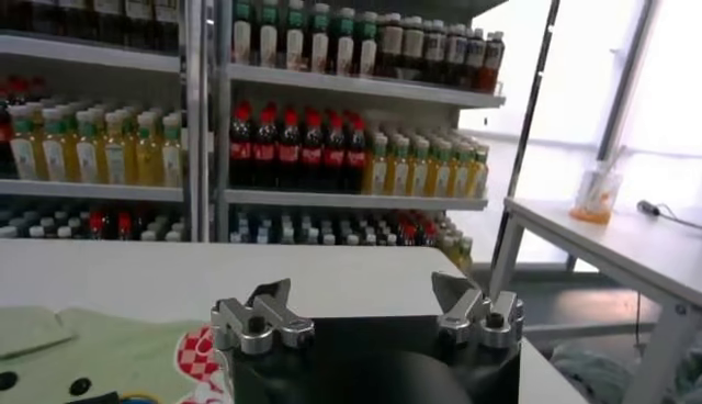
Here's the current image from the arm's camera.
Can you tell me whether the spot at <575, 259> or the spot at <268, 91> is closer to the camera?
the spot at <268, 91>

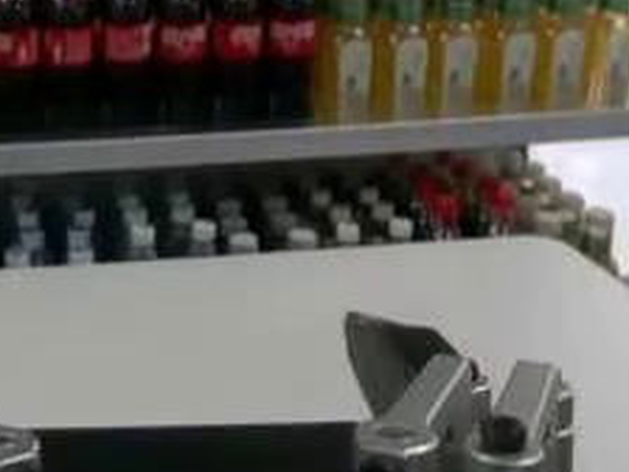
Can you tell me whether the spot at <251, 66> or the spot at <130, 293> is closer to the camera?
the spot at <130, 293>

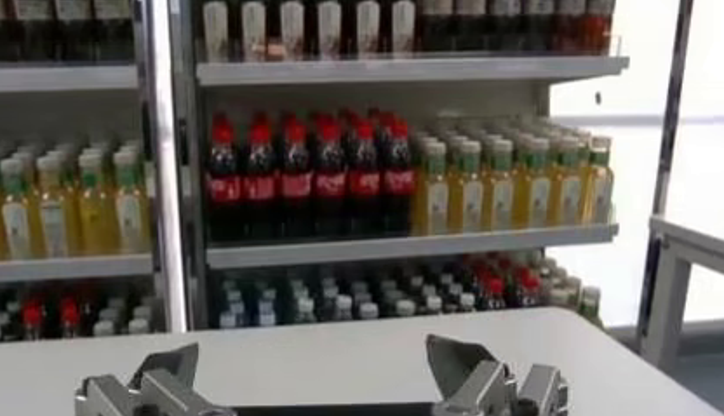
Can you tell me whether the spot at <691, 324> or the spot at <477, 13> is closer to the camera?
the spot at <477, 13>

